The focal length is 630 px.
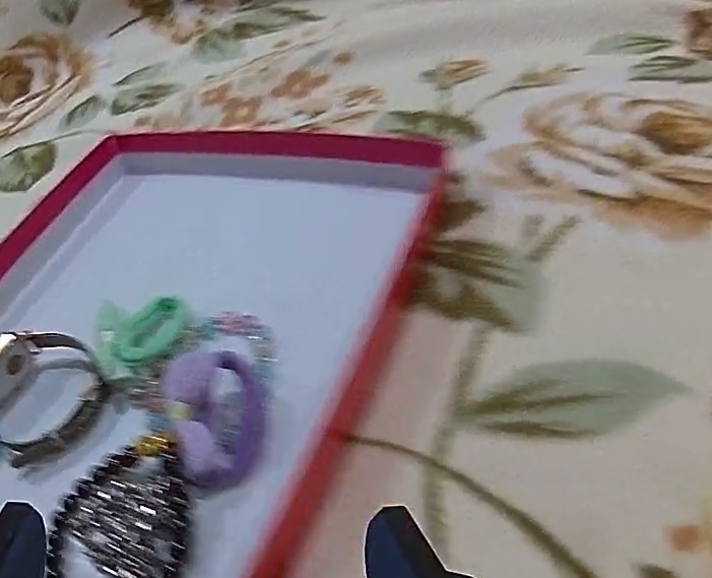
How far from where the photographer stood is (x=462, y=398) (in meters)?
0.21

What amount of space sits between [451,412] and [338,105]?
23.3 cm

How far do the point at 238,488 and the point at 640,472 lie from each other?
13.5 cm

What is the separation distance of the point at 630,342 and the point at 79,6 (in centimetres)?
52.5

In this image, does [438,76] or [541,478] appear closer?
[541,478]

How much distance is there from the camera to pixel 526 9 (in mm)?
395

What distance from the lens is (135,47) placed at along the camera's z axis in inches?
19.57

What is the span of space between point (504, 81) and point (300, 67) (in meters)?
0.15

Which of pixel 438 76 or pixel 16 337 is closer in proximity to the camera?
pixel 16 337

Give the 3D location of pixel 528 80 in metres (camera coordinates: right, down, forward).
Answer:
(0.105, -0.119, 0.341)

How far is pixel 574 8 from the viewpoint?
1.256 ft

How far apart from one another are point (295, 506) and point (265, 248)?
14.5 centimetres

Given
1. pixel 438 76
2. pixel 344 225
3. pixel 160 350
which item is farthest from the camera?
pixel 438 76

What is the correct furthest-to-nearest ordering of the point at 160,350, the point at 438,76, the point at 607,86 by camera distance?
the point at 438,76 > the point at 607,86 > the point at 160,350

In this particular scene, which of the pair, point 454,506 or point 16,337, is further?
point 16,337

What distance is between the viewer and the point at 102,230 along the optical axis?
33.5cm

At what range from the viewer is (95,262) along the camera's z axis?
12.30 inches

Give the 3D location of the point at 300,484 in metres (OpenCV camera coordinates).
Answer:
(-0.015, 0.057, 0.177)

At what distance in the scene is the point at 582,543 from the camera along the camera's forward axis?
16.5 centimetres

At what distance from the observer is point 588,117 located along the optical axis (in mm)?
305

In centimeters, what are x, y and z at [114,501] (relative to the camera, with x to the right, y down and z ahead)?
(-8.4, 7.5, 20.0)

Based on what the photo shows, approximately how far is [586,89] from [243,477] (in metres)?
0.27

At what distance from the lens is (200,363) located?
0.22m
